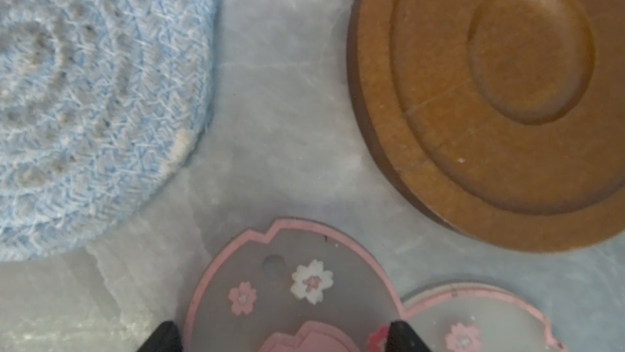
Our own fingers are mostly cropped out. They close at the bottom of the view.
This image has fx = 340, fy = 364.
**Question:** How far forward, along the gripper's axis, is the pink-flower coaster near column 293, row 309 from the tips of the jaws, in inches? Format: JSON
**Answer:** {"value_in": 0.3}

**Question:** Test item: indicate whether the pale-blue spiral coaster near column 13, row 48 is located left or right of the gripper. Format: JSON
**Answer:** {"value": "left"}

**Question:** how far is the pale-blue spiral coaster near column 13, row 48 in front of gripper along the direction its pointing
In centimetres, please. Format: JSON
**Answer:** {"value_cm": 3.1}

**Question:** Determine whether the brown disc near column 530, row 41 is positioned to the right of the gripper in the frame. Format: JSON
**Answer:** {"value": true}

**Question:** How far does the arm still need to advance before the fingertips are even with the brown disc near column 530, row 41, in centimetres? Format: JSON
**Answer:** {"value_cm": 4.4}

